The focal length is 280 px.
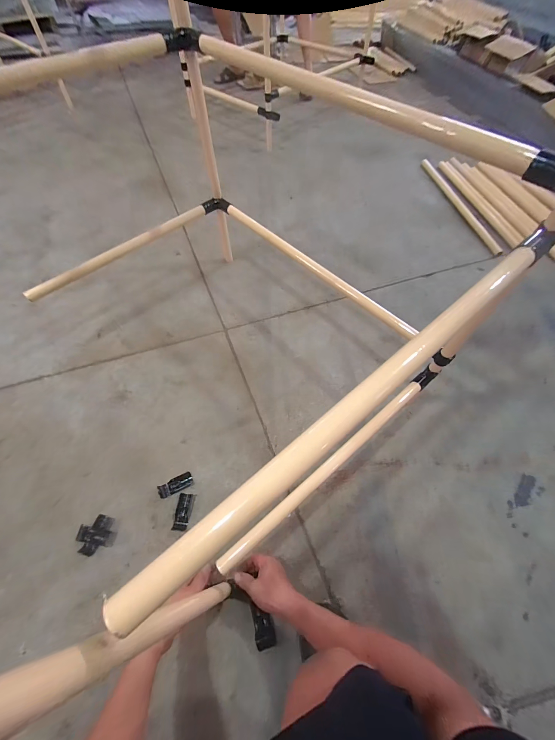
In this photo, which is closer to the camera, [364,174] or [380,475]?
[380,475]

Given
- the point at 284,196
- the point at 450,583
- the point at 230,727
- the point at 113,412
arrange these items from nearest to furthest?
the point at 230,727 < the point at 450,583 < the point at 113,412 < the point at 284,196

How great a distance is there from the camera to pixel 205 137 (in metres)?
0.87

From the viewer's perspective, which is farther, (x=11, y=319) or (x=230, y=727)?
(x=11, y=319)

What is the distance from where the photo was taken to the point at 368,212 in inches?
52.32

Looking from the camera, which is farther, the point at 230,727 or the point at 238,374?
the point at 238,374

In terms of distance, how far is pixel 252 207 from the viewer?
4.621 feet

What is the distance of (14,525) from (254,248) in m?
1.16

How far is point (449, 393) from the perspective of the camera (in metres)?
0.82

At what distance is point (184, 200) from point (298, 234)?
2.010 ft

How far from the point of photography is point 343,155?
175.9 centimetres

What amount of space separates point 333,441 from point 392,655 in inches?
14.38

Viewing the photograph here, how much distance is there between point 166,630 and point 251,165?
1922 mm

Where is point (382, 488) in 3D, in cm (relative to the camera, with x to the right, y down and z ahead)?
(26.2, 29.8, 67.9)

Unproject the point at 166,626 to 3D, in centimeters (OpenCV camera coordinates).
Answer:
(-10.9, 25.3, 26.2)

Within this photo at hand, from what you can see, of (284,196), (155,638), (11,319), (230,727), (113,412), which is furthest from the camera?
(284,196)

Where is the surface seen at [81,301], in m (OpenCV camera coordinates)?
(-0.678, -0.228, 1.000)

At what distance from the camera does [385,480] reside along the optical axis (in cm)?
69.0

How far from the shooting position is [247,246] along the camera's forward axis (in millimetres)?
1214

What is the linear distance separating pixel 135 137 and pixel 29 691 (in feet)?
8.16

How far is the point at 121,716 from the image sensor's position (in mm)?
323

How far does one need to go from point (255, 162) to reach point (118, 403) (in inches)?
60.29

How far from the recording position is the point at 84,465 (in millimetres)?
705
